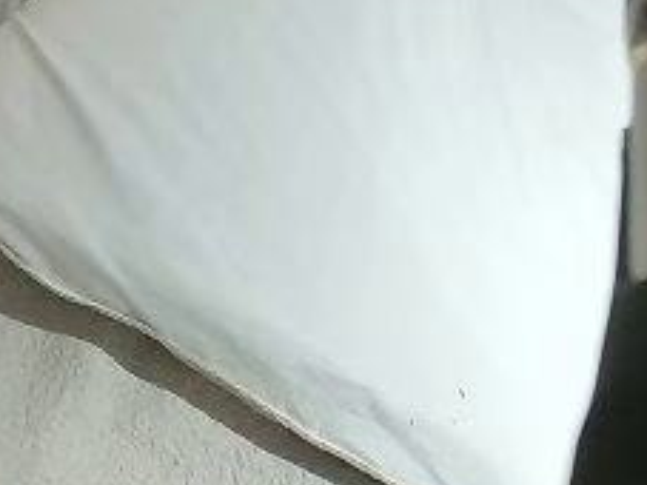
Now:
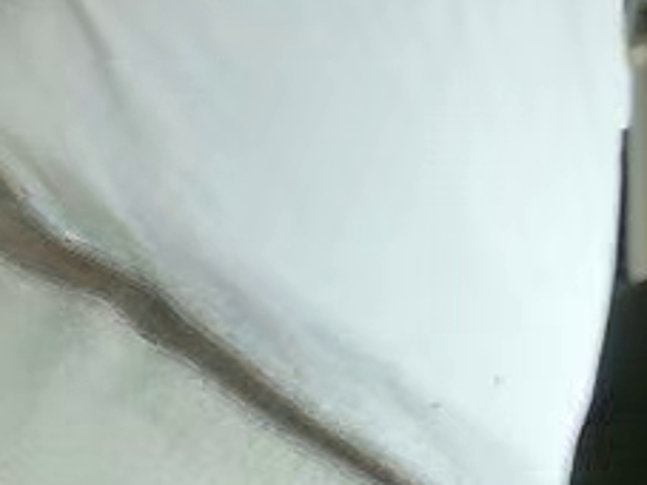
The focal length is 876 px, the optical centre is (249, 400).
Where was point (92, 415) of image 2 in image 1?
[97, 457]
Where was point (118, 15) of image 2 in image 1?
[88, 72]
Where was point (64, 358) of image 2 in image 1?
[64, 405]
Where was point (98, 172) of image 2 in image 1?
[86, 231]
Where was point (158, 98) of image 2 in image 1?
[135, 155]
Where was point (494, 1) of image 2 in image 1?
[422, 25]
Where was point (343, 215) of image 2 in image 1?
[313, 254]
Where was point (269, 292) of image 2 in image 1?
[253, 333]
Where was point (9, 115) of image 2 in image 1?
out of view
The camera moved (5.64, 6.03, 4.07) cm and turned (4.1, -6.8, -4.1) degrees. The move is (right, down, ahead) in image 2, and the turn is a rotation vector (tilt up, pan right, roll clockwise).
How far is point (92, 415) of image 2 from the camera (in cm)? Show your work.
Same point in image 1: (97, 457)
Lens distortion: small
With the camera's turn undone = (97, 457) rotated by (-4.1, 6.8, 4.1) degrees = (196, 512)
Shift in x = 196 - 92 = 104 px
Pixels from centre = 196 - 249 = -53 px
Depth = (focal length * move right - pixels from centre * move ahead) / shift = (876 * 5.64 - (-53) * 4.07) / 104 = (4940.64 - (-215.71)) / 104 = 5156.35 / 104 = 49.6 cm
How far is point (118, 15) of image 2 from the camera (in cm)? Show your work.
Same point in image 1: (88, 72)
Lens distortion: small
With the camera's turn undone = (88, 72) rotated by (-4.1, 6.8, 4.1) degrees = (217, 139)
Shift in y = 139 - 15 = 124 px
Pixels from centre = 139 - 400 = -261 px
Depth = (focal length * move down - pixels from centre * move ahead) / shift = (876 * 6.03 - (-261) * 4.07) / 124 = (5282.28 - (-1062.27)) / 124 = 6344.55 / 124 = 51.2 cm
